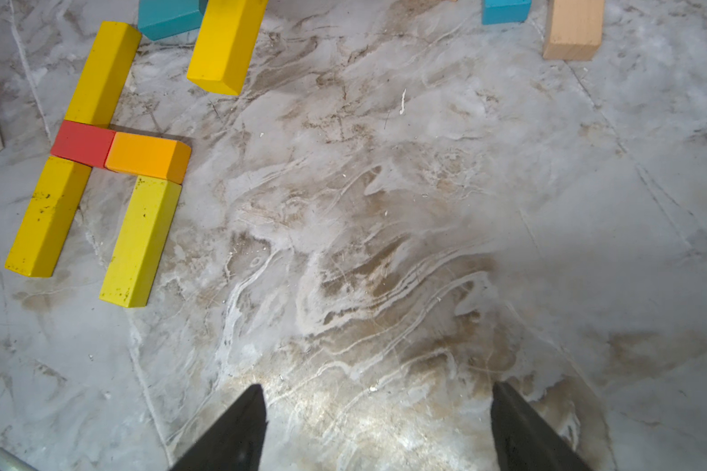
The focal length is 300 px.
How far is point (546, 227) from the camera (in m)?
0.184
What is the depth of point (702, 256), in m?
0.166
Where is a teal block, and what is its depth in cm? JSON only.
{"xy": [172, 10], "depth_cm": 25.4}
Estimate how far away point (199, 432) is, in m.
0.201
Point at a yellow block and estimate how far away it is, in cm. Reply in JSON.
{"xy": [34, 253], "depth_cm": 23.6}
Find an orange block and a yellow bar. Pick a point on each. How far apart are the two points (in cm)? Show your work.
Orange block: pixel (139, 155), depth ≈ 23.3 cm
Yellow bar: pixel (133, 266), depth ≈ 21.7 cm
Gap in the image plane ≈ 7.8 cm
Depth gap = 23.3 − 21.7 = 1.6 cm
Total distance = √(gap in the image plane² + depth gap²) = √(7.8² + 1.6²) = 8.0 cm
